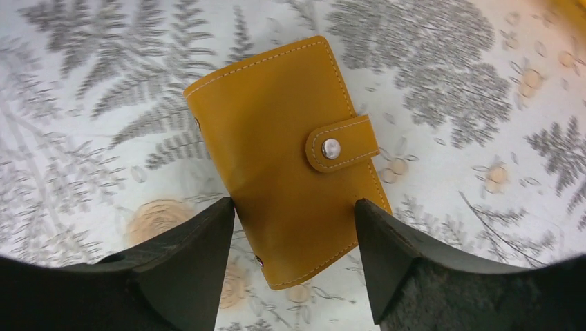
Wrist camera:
<question>Starting at the gripper's fingertips, how far do you go along each camera axis (x right, y down, z forward) to get to the snap? Answer in centimeters as x, y, z.</question>
<answer>(1.7, -2.8, -1.1)</answer>
